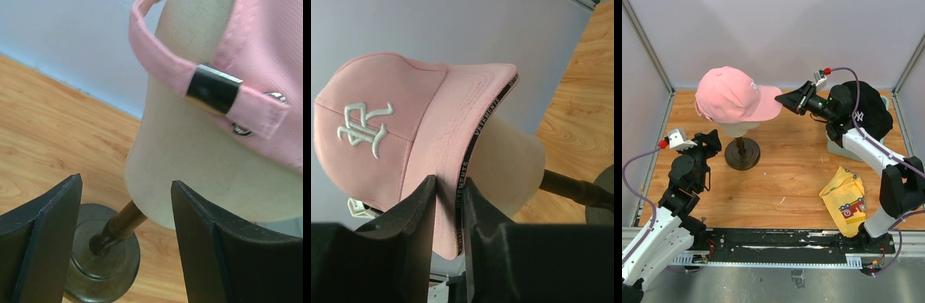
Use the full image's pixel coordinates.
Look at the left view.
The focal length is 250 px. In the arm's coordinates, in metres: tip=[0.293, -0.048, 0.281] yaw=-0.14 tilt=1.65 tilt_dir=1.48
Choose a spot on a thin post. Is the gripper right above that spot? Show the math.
Thin post: pixel (124, 224)
Spot straight below the gripper: (29, 296)
Offset right in the picture ≈ 0.073 m
Offset up in the picture ≈ 0.065 m
Picture right, in the arm's axes = (cos(yaw), sin(yaw)) = (cos(-0.14), sin(-0.14)) = (0.990, -0.140)
Picture up, in the arm's axes = (-sin(yaw), cos(yaw)) = (0.140, 0.990)
Move = offset right × picture right + offset up × picture up = 0.073 × (0.990, -0.140) + 0.065 × (0.140, 0.990) = (0.081, 0.054) m
Target = tip + move = (0.293, -0.048) + (0.081, 0.054) = (0.374, 0.006) m
Distance to move = √(0.081² + 0.054²) = 0.097 m
Lined up (within 0.02 m)? 0.097 ≥ 0.02, so no
